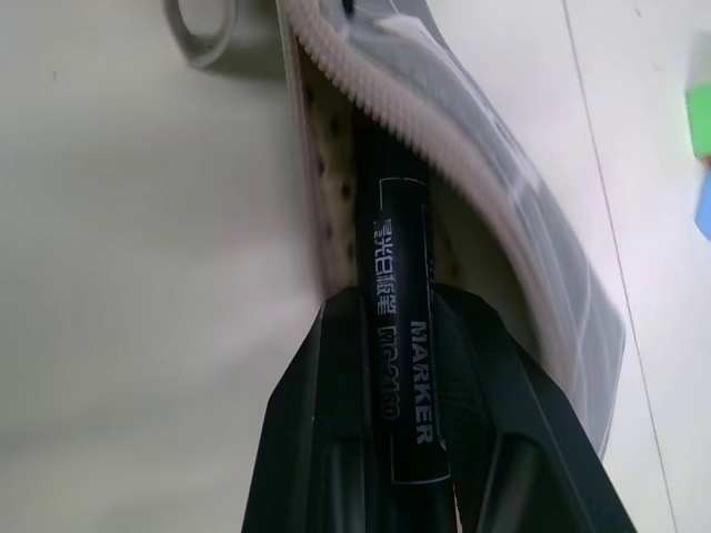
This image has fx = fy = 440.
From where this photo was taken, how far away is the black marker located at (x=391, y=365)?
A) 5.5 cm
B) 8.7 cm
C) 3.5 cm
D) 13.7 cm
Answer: B
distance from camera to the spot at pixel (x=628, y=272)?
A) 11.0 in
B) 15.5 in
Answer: A
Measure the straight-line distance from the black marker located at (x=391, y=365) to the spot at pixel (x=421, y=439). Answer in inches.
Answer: 0.6 in.
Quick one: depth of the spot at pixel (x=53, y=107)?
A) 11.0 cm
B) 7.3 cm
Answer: A
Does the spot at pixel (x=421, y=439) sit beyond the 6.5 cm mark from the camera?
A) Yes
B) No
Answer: A
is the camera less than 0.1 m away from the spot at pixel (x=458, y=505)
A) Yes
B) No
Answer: A
